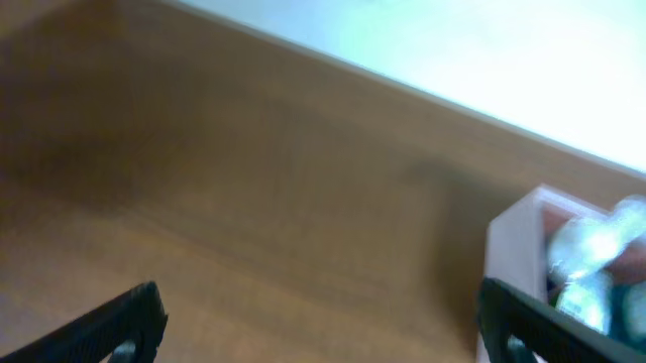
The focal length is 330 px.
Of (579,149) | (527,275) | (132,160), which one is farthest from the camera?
(579,149)

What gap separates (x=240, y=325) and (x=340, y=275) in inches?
4.47

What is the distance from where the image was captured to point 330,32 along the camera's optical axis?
57.9 cm

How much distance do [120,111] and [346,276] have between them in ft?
1.189

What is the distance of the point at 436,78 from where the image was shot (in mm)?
580

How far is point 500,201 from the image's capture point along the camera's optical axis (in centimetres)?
46.6

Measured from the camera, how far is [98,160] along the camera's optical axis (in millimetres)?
383

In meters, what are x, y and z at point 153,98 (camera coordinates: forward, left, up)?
(0.455, 0.240, 0.118)

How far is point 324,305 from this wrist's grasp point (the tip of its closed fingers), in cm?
25.9

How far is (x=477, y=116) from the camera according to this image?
0.572 meters

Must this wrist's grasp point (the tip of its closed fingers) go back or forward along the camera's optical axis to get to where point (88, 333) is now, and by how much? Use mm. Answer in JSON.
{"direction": "back", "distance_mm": 30}

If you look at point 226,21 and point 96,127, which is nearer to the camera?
point 96,127

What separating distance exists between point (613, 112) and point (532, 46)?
0.183 metres

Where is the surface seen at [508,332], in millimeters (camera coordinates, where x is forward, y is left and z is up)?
(82, -46, -38)

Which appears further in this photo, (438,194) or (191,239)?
(438,194)

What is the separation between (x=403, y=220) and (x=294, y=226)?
0.139m

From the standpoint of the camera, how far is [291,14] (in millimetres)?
576

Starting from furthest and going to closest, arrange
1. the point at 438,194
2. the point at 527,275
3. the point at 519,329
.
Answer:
the point at 438,194
the point at 527,275
the point at 519,329

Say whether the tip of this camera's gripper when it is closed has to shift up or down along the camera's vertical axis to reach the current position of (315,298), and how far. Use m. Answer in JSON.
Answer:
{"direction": "down", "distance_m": 0.087}

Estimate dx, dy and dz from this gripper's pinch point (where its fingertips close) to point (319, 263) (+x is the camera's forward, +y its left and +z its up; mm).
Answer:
(266, 6, -56)

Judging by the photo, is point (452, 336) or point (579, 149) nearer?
point (452, 336)

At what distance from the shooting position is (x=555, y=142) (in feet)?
1.879

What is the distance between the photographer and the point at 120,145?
1.314 ft

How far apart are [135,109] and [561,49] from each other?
619 millimetres

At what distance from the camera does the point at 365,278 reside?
362 mm

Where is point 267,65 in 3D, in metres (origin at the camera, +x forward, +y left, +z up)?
(0.544, 0.096, 0.195)

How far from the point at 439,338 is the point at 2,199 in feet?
1.564
